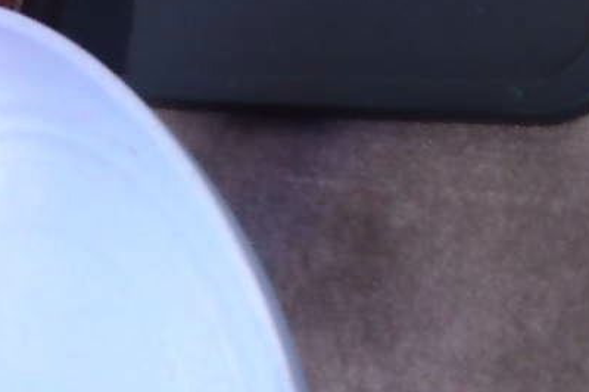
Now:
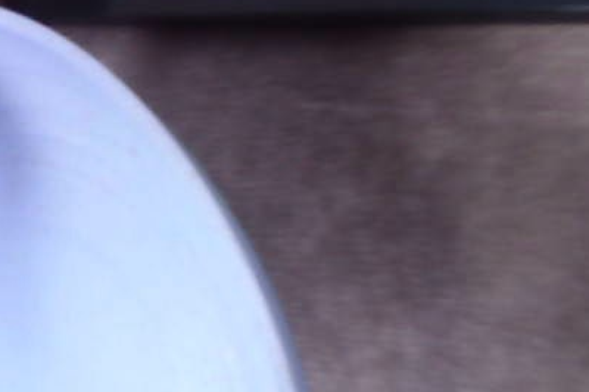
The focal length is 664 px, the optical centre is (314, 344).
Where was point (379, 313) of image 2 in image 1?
[347, 354]
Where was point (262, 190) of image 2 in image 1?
hidden
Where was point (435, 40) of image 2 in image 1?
[402, 132]
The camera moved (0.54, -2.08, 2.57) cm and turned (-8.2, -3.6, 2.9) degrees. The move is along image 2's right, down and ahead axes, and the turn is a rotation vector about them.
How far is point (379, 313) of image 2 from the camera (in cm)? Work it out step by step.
Match in image 1: (347, 354)
Lens distortion: small
Corrected for the turn = (347, 354) rotated by (8.2, 3.6, -2.9) degrees = (388, 256)
Parallax in y = 256 − 313 = -57 px
Pixels from centre = 256 − 344 = -88 px
Depth = (focal length × move down − pixels from centre × move ahead) ÷ parallax = (664 × (-2.08) − (-88) × 2.57) ÷ (-57) = (-1381.12 − (-226.16)) ÷ (-57) = -1154.96 ÷ (-57) = 20.3 cm
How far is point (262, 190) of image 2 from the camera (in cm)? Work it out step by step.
Match in image 1: hidden, so can't triangulate
Depth ≈ 21.8 cm
